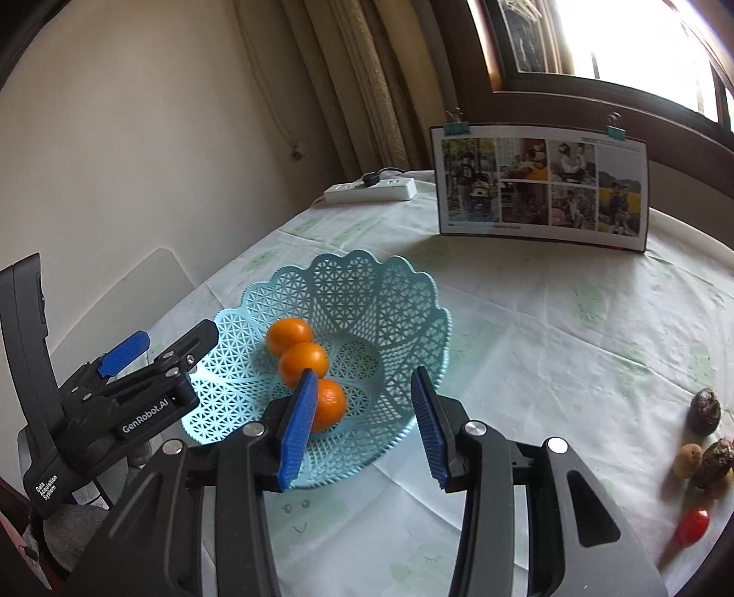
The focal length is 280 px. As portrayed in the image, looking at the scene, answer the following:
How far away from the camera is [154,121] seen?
1.501 ft

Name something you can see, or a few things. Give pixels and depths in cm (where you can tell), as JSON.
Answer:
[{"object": "bench", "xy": [551, 343], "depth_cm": 19.5}, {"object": "tomato", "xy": [692, 525]}]

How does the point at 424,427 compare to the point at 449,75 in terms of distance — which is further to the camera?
the point at 449,75

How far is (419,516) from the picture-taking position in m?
0.134

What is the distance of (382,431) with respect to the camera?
16.6cm

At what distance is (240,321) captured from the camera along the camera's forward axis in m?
0.263

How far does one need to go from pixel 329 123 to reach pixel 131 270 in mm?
717

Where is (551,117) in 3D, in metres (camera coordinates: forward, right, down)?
(0.472, 0.465, -0.461)

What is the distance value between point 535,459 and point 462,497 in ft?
0.331

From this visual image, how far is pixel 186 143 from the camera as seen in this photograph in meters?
0.548

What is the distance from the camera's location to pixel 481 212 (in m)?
0.320

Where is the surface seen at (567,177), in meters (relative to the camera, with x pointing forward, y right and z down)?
(0.246, 0.240, -0.149)

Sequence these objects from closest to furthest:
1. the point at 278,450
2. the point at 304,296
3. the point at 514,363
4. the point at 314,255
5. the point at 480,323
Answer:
the point at 278,450, the point at 514,363, the point at 480,323, the point at 304,296, the point at 314,255

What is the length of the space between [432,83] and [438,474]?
82.1cm

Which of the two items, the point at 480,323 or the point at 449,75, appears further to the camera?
the point at 449,75

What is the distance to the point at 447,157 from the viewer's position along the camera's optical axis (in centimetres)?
30.9

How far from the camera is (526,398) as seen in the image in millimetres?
170

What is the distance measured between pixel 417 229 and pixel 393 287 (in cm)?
17.6
